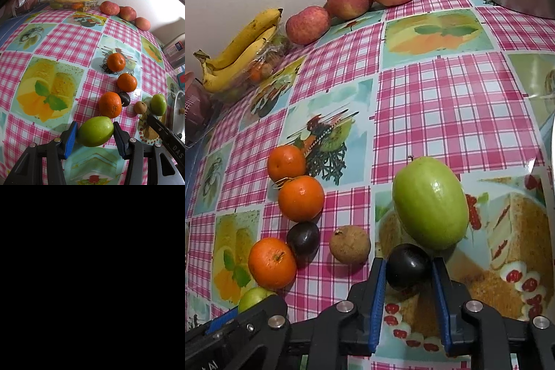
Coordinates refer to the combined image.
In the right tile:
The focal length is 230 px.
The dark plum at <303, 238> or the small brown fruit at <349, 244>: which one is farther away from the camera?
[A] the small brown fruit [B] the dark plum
B

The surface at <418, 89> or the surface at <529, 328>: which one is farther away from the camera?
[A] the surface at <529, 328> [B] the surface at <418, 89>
B

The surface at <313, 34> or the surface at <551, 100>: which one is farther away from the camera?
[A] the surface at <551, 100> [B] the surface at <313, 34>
B

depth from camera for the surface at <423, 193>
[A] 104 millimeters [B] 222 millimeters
A

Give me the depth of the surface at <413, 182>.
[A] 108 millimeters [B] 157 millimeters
A

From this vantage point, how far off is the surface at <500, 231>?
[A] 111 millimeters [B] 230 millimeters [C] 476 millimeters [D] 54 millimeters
A

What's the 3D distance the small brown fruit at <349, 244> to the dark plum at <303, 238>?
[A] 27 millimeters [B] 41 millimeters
B

